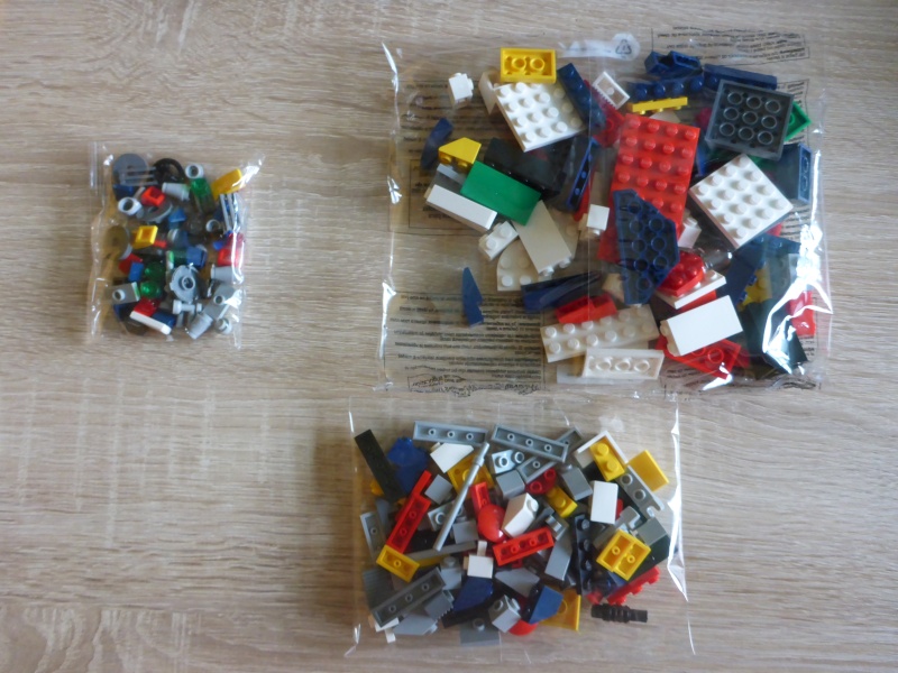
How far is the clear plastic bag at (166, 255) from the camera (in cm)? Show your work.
Opposite edges: (171, 157), (171, 337)
True size ≈ 8.0 cm
Size in the image = 337 - 157 = 180 px
Focal length ≈ 730 px
Distance from the camera = focal length × true size / size in the image = 730 × 8.0 / 180 = 32.4 cm
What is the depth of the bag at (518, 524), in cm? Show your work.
Opposite edges: (351, 522), (682, 522)
True size ≈ 13.6 cm
Size in the image = 682 - 351 = 331 px
Distance from the camera = focal length × true size / size in the image = 730 × 13.6 / 331 = 30.0 cm
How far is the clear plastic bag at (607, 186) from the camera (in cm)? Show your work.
Opposite edges: (388, 200), (823, 200)
True size ≈ 19.0 cm
Size in the image = 823 - 388 = 435 px
Distance from the camera = focal length × true size / size in the image = 730 × 19.0 / 435 = 31.9 cm
